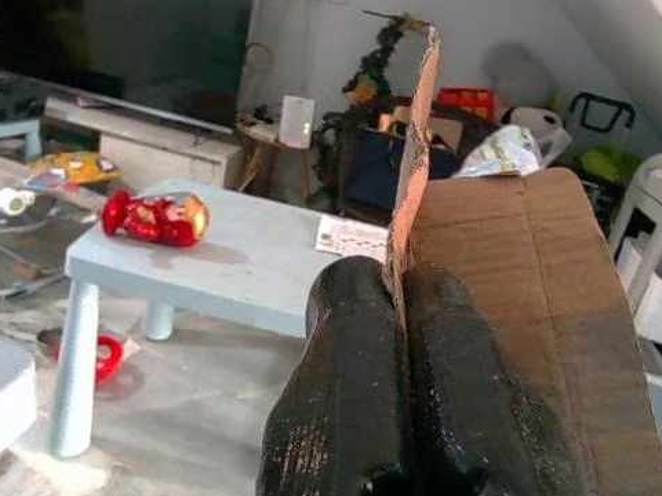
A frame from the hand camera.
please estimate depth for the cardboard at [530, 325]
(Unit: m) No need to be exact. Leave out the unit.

0.13

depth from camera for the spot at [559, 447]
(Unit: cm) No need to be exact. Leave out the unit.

6

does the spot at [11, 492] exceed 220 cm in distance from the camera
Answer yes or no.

No

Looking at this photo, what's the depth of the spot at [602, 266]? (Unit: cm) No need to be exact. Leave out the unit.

13

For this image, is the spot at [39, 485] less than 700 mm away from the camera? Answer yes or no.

No

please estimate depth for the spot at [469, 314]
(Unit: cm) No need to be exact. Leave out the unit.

8

